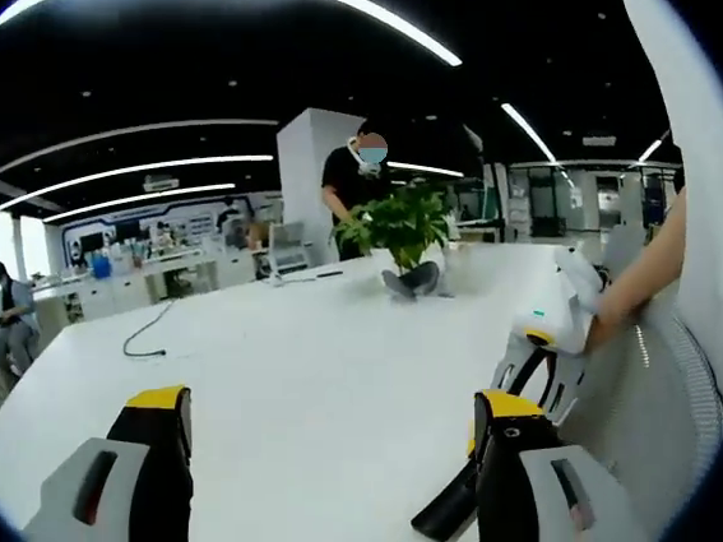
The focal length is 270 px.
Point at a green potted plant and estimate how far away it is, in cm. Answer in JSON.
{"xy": [406, 222], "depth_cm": 71.9}
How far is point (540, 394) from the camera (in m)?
0.246
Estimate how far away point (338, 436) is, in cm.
26.5
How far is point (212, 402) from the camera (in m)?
0.337
